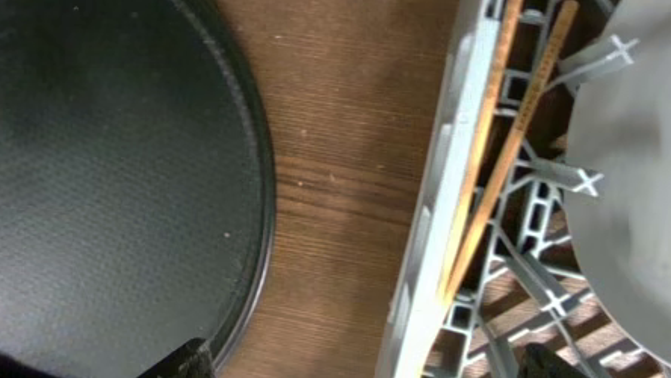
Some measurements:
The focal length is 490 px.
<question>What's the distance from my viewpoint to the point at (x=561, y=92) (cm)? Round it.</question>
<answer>28 centimeters</answer>
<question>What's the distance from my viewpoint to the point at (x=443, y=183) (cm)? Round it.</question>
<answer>21 centimeters</answer>
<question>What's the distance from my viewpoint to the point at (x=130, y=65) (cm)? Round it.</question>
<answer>32 centimeters</answer>
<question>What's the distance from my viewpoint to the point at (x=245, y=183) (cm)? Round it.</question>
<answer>32 centimeters</answer>
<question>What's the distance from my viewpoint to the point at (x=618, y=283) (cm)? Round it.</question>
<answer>22 centimeters</answer>
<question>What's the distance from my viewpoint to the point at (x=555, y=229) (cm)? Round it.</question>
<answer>28 centimeters</answer>
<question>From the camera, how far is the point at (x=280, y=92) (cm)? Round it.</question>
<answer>31 centimeters</answer>
